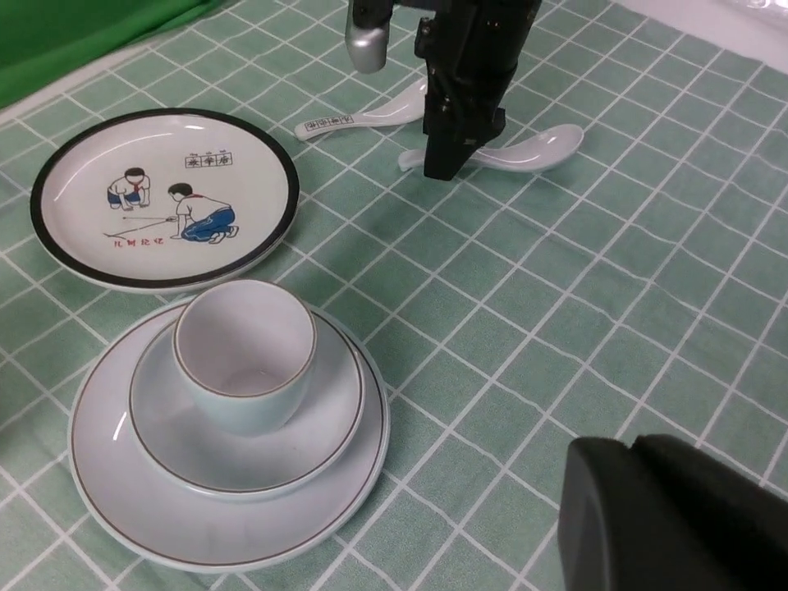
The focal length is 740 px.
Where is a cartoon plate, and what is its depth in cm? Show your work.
Pixel: (164, 194)
Endpoints: (30, 200), (297, 200)
Size in pixels = 297 − 30 = 267 px
True size ≈ 18.7 cm
Depth = focal length × true size / size in pixels = 740 × 18.7 / 267 = 51.8 cm
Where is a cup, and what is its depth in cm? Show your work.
Pixel: (245, 327)
Endpoints: (229, 432), (253, 280)
Size in pixels = √((253 − 229)² + (432 − 280)²) = 154 px
True size ≈ 8.1 cm
Depth = focal length × true size / size in pixels = 740 × 8.1 / 154 = 38.9 cm
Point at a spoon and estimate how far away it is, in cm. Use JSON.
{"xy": [547, 148], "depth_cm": 58.8}
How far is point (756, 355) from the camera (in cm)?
49.4
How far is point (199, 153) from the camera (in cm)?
58.6
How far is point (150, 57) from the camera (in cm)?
67.5
